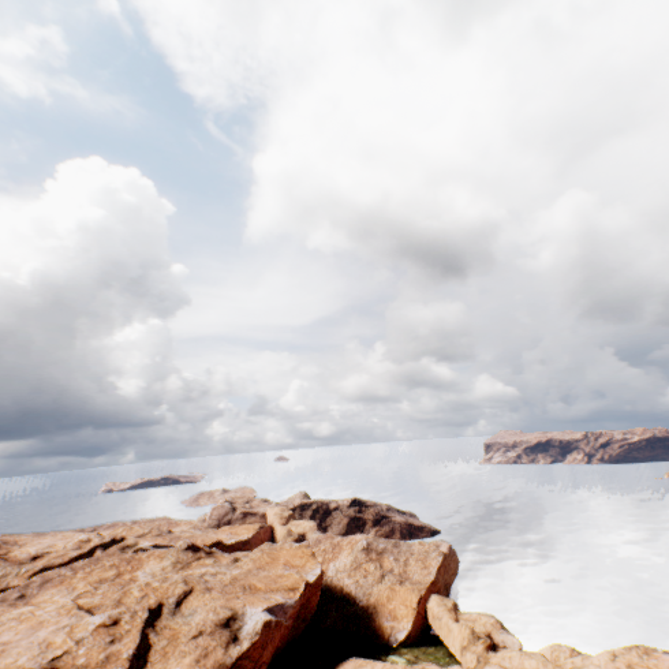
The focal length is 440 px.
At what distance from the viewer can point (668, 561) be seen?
69253mm

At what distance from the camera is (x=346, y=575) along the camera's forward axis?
6388cm

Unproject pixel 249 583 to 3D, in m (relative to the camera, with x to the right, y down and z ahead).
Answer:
(-9.38, 28.67, 47.57)

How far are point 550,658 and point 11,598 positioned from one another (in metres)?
59.5

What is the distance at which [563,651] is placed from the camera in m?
42.8

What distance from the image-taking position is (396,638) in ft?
158

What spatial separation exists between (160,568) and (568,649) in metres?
50.6

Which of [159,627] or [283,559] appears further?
[283,559]

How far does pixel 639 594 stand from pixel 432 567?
3102 cm

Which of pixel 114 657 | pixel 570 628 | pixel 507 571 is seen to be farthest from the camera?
pixel 507 571

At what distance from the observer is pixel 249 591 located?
4613 centimetres

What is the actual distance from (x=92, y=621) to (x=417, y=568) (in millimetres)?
41391

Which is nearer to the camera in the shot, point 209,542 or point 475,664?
point 475,664

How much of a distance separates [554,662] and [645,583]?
31944 millimetres

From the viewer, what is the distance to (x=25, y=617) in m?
41.6

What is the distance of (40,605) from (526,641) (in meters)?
54.7

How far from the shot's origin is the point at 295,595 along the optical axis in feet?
139

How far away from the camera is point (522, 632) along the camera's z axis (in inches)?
2004

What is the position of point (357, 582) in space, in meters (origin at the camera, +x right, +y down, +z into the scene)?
(3.48, 36.71, 60.25)

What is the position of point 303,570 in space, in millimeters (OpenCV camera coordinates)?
(-3457, 28788, 50171)

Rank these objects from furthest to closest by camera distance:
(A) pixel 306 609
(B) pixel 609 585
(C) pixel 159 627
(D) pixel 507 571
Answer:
(D) pixel 507 571
(B) pixel 609 585
(A) pixel 306 609
(C) pixel 159 627

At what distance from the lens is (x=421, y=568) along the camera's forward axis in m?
60.2
